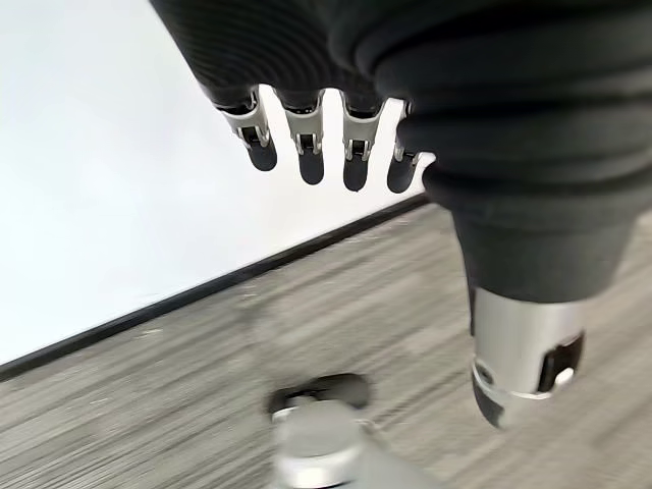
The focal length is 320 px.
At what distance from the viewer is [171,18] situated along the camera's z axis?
0.067 metres

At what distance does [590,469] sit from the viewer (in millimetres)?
561

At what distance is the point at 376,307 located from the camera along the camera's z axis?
24.26 inches

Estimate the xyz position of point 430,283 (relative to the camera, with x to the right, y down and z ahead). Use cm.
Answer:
(19.5, 4.3, 63.9)

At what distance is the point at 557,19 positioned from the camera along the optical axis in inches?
1.71

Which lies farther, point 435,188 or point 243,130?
point 243,130

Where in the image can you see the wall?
(121, 182)

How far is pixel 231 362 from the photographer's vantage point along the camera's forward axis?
0.566m

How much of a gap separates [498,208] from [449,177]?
1.2 centimetres

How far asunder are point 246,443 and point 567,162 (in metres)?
0.602

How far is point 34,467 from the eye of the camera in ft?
1.630

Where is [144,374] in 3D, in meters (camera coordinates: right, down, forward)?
(-0.322, 0.191, 0.547)

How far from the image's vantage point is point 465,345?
60.6 cm

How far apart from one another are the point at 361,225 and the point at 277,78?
1.933ft

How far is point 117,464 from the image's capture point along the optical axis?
1.668 ft

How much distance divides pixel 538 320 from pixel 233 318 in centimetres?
57.2

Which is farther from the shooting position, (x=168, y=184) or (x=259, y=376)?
(x=259, y=376)

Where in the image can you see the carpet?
(153, 406)

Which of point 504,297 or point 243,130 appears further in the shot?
point 243,130
